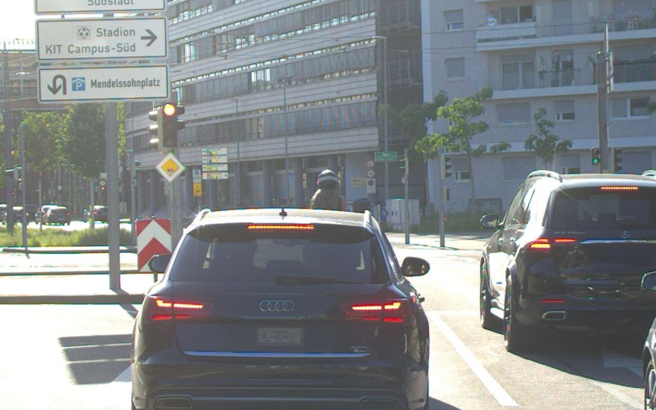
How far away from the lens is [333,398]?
34.6ft

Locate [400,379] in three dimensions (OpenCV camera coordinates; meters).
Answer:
(0.42, 1.00, 10.64)

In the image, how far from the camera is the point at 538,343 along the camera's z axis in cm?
1797

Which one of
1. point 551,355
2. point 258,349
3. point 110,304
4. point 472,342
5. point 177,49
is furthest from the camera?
point 177,49

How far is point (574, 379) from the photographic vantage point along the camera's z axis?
51.2 ft

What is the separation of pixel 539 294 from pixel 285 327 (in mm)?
7200

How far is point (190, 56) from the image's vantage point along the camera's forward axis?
1098 inches

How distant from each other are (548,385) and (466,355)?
2.59 metres

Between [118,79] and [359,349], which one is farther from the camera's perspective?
[118,79]

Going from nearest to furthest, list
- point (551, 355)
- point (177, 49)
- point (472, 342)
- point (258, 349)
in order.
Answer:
point (258, 349) → point (551, 355) → point (472, 342) → point (177, 49)

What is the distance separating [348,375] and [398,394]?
0.33 meters

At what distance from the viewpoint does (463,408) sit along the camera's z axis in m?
13.4

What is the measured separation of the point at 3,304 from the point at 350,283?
16.6 metres

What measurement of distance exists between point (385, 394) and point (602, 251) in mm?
7170

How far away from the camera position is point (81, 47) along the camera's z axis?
2798 cm

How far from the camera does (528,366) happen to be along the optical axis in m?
16.6

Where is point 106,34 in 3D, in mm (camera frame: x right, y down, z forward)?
(-3326, -2550, 27962)

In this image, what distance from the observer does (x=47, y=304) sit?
25689 millimetres

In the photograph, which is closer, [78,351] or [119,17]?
[78,351]

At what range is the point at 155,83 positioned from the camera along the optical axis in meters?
27.9

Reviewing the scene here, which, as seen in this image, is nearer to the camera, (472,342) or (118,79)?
(472,342)

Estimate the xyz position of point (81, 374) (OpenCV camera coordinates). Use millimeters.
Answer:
(-2144, 1460, 16103)

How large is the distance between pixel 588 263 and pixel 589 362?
0.93 meters
